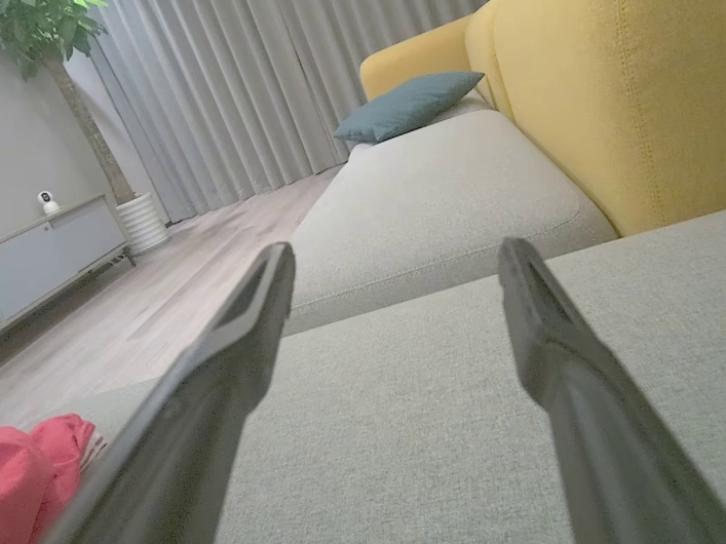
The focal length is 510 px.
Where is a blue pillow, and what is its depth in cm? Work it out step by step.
Position in the image: (400, 112)
Endpoints: (348, 140), (472, 72)
Size in the image = sqrt((472 - 348)^2 + (140 - 72)^2) = 141 px
Actual size: about 51.5 cm
Depth = focal length * actual size / size in the image = 510 * 51.5 / 141 = 186.3 cm
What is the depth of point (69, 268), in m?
2.670
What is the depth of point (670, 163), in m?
0.557
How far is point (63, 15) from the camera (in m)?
3.094
